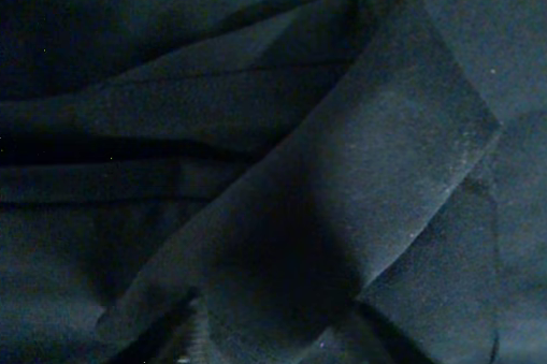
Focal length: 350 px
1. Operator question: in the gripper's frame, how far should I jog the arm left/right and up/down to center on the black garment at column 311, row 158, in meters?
right by 0.010 / up by 0.039
